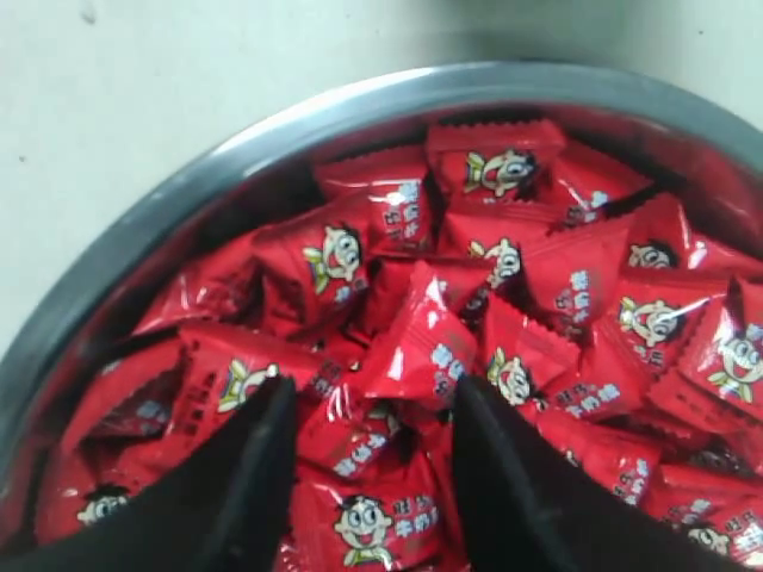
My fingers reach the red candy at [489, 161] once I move 2.5 cm right, 4.7 cm up and 2.7 cm forward.
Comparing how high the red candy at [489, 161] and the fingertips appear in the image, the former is higher.
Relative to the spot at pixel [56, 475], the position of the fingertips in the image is higher.
